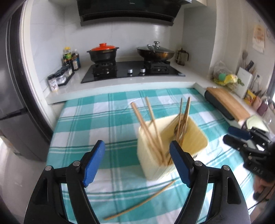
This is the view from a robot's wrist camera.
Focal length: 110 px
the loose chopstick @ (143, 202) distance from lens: 21 centimeters
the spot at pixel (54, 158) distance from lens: 28 centimeters
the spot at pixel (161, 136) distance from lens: 32 centimeters
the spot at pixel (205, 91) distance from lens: 58 centimeters
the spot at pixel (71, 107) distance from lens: 50 centimeters
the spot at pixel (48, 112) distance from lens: 51 centimeters
